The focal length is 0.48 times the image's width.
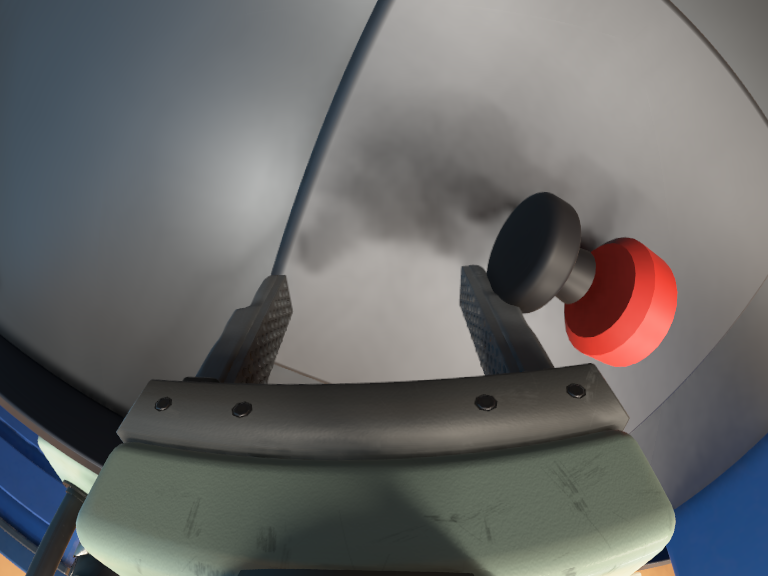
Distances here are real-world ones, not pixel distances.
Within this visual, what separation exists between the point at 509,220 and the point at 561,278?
42 mm

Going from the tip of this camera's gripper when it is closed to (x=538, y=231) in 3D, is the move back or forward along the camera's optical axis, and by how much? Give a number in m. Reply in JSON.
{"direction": "back", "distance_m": 0.046}

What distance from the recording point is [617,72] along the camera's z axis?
12.2cm

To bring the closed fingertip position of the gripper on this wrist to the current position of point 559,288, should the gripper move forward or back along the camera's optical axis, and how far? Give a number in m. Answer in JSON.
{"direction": "back", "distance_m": 0.050}

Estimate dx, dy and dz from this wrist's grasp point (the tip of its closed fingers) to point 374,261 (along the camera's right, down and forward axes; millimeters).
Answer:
(0, -14, 17)

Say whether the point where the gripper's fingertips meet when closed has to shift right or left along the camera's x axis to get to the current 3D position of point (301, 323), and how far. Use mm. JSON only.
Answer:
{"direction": "left", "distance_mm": 43}

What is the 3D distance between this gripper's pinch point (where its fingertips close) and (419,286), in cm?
3.3

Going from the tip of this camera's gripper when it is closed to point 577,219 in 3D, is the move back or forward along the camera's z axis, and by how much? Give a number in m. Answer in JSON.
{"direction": "back", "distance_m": 0.050}

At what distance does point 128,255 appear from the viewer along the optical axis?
20.9 centimetres

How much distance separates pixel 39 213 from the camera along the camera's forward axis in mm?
194

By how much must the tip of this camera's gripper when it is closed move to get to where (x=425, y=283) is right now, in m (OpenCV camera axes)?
(0.026, -0.003, 0.022)

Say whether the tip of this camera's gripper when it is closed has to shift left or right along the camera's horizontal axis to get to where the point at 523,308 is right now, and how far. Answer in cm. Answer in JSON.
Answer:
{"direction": "right", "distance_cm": 5.4}

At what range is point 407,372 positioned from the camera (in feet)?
0.72

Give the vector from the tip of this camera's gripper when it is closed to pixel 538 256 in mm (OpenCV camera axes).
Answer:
(55, -11, -51)

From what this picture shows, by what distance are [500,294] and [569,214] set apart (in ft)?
0.13

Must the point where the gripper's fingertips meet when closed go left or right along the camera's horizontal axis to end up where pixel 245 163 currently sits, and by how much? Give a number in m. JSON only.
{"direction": "left", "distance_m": 0.069}

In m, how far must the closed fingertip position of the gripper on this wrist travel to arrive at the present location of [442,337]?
0.06

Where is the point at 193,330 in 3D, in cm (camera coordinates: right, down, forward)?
(-13.8, 3.1, 23.9)

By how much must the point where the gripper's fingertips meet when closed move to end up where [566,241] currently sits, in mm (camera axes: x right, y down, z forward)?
(65, -16, -54)

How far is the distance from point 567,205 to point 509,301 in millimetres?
41
